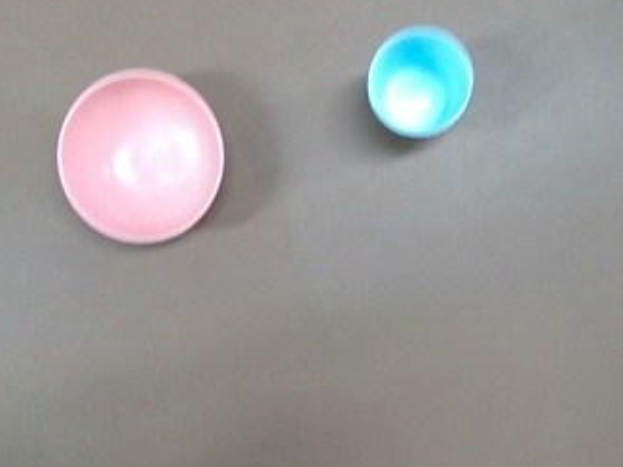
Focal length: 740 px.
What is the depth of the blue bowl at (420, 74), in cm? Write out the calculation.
True size ≈ 8.1 cm
Opposite edges: (367, 82), (471, 82)
Size in the image = 471 - 367 = 104 px
Depth = focal length × true size / size in the image = 740 × 8.1 / 104 = 57.6 cm
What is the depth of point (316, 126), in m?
0.629
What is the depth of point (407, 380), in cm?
64.4
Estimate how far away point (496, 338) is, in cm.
63.7
